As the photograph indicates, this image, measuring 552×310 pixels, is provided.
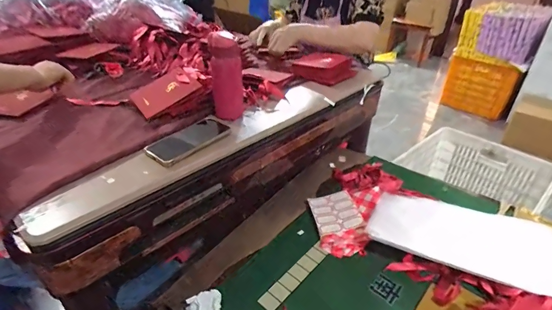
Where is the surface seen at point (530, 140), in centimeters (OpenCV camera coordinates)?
(156.2, -8.7, 199.1)

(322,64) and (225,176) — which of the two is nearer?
(225,176)

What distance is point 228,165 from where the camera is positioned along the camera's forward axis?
0.643 metres

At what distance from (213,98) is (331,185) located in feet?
1.318

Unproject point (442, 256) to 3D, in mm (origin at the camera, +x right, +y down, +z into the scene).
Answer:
(347, 212, 676)

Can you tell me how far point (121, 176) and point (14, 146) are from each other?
0.385m

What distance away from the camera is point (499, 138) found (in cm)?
222.7

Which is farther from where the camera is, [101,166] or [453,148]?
[453,148]

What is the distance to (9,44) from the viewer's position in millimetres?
1435

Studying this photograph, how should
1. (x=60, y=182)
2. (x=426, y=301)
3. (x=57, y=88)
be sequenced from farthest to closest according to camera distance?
(x=57, y=88), (x=426, y=301), (x=60, y=182)

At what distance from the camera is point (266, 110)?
0.775 meters

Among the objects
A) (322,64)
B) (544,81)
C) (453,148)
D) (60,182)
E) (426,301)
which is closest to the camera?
(60,182)

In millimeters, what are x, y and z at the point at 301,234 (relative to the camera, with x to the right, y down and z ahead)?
(62, 191, 782)

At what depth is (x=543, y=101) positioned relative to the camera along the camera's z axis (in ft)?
6.776

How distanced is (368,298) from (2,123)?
883 millimetres

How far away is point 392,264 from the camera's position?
2.312 ft

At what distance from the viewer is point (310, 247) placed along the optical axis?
0.741m

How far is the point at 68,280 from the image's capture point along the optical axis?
490 mm

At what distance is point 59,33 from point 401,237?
124.5 centimetres

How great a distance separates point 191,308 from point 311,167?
530mm

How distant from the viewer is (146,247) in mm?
565

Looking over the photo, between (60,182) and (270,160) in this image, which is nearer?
(60,182)

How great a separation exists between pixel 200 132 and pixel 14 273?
0.506 meters
